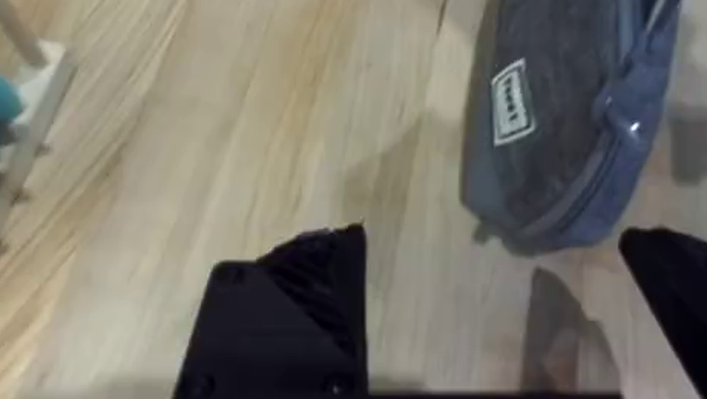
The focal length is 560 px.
depth check: the spot at pixel (448, 135) beyond the bag at (565, 100)?
Answer: yes
Need depth of the spot at pixel (235, 250) from the camera. [millimetres] Number only.
Answer: 254
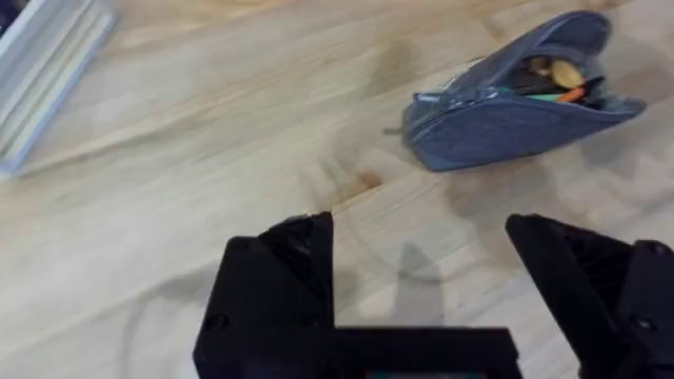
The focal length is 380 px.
depth check: the spot at pixel (487, 272) beyond the spot at pixel (50, 221)?
Answer: yes
Need depth of the spot at pixel (641, 236) from the camera. [millimetres] Number only.
Answer: 426
